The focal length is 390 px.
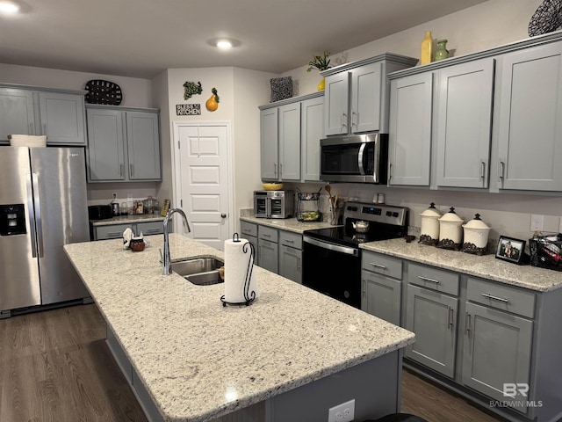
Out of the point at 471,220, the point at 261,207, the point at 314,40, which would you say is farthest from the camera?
the point at 261,207

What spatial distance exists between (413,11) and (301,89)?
1855 millimetres

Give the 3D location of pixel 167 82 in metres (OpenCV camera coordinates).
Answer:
(-1.40, -1.59, 4.84)

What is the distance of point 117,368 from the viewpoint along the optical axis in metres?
3.04

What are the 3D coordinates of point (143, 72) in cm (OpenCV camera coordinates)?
(-177, -178, 504)

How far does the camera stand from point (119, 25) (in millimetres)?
3389

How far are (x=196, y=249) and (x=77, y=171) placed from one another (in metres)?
2.10

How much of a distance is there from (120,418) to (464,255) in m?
2.51

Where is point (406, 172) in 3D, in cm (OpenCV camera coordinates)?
(101, -31, 316)

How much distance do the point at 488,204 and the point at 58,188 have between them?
4.09 metres

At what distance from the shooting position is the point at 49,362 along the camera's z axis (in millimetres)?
3117

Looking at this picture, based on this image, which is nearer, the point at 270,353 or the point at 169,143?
the point at 270,353

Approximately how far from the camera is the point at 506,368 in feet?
7.46

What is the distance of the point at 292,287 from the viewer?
209 cm

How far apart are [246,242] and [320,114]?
2659mm

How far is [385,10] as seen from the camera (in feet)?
10.0

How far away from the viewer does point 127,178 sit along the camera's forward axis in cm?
508

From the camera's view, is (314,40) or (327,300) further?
(314,40)

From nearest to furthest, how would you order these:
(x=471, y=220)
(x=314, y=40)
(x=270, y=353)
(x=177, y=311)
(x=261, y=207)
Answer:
(x=270, y=353) → (x=177, y=311) → (x=471, y=220) → (x=314, y=40) → (x=261, y=207)

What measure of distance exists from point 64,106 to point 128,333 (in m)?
3.93

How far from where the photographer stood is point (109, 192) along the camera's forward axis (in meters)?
5.26

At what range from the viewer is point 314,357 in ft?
4.29
